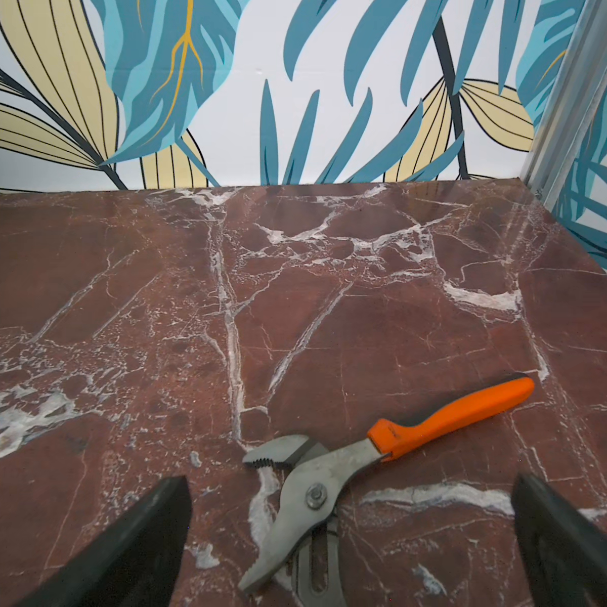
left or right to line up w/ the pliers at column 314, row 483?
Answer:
left
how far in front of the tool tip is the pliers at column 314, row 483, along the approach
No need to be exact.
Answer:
0.05 m
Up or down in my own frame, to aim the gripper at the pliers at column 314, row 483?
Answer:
down
